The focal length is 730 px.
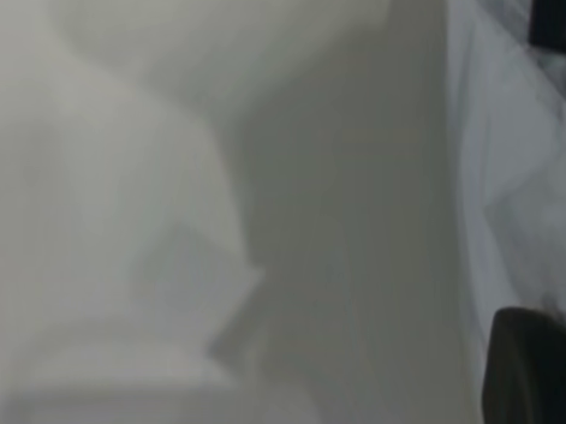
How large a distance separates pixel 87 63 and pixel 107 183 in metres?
0.044

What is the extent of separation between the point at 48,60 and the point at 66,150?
0.033m

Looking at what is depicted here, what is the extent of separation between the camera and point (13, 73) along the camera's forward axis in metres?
0.248

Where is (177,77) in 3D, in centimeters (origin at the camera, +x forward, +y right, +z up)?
(25.9, -3.7, 4.8)

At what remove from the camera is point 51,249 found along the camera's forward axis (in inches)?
9.20

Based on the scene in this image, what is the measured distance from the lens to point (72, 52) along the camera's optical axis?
0.254 metres

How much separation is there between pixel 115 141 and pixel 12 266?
5.3cm

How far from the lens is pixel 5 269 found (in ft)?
0.754

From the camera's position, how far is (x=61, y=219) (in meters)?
0.237

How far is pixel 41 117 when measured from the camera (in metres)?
0.246

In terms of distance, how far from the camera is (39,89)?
248 mm

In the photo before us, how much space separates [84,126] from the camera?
248 mm

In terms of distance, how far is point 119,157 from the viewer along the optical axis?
247 millimetres

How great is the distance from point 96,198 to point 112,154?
16 millimetres

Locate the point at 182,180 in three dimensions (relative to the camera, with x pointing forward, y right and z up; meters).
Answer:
(0.249, -0.034, 0.011)

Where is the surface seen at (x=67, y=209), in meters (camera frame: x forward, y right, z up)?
(0.239, -0.070, 0.001)
